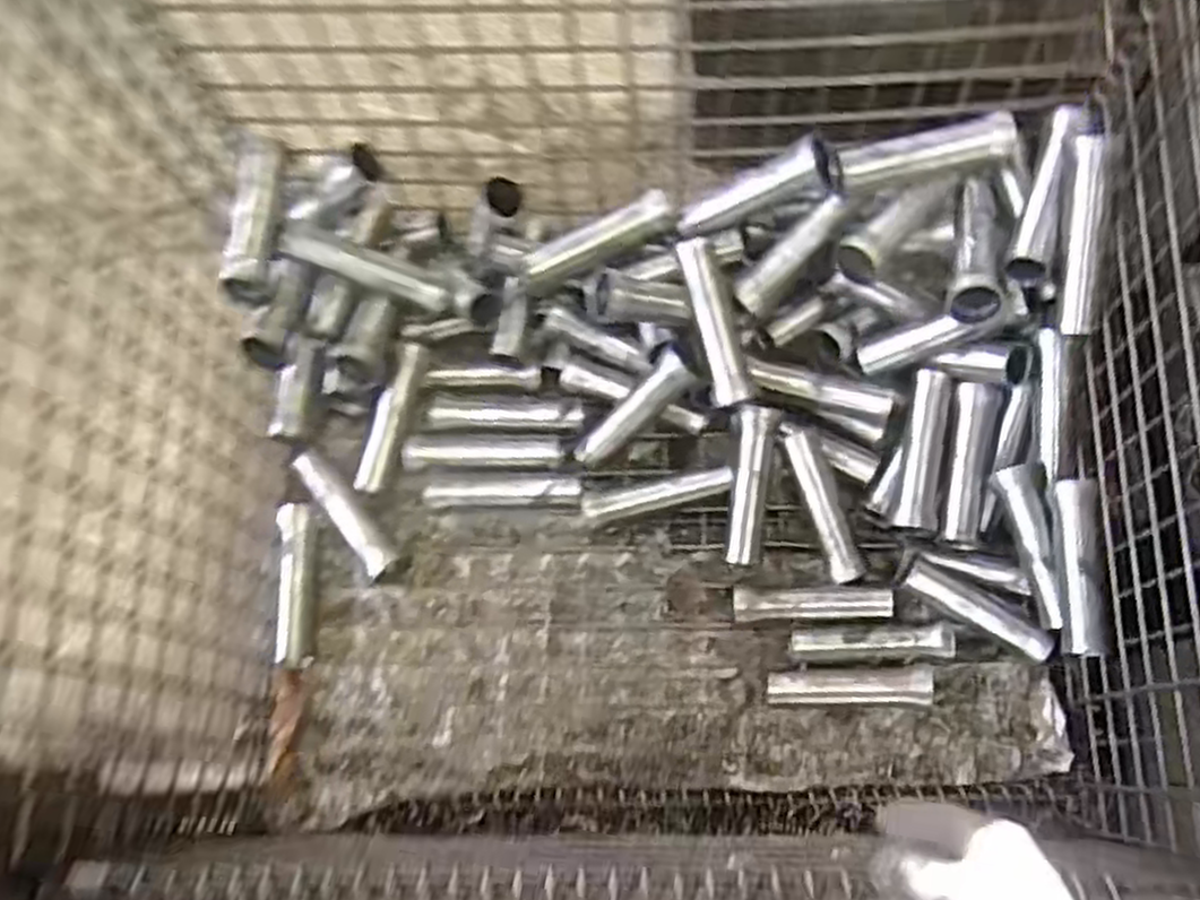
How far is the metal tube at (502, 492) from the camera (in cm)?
113.3
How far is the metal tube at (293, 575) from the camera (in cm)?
110.3
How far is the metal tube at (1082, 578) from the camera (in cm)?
98.7
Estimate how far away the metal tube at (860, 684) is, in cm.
106.1
